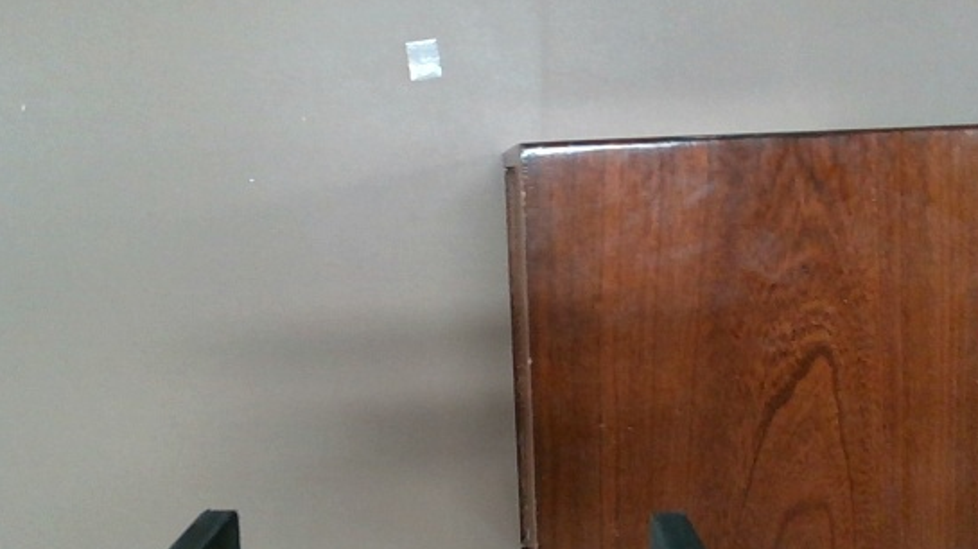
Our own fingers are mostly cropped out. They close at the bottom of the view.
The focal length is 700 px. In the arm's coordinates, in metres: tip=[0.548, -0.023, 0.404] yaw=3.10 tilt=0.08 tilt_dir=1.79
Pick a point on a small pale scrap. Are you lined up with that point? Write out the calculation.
Small pale scrap: at (422, 51)
Where the gripper would land: (467, 266)
Gap right in the image ≈ -0.031 m
Gap up in the image ≈ 0.170 m
Image right, in the arm's axes = (cos(yaw), sin(yaw)) = (cos(3.10), sin(3.10)) = (-0.999, 0.042)
Image up, in the arm's axes = (-sin(yaw), cos(yaw)) = (-0.042, -0.999)
Move = gap right * image right + gap up * image up = -0.031 * (-0.999, 0.042) + 0.170 * (-0.042, -0.999) = (0.024, -0.171) m
Target = tip + move = (0.548, -0.023) + (0.024, -0.171) = (0.572, -0.194) m
Length of the move = sqrt(0.024^2 + (-0.171)^2) = 0.173 m
Lined up (within 0.02 m)? 0.173 >= 0.02, so no
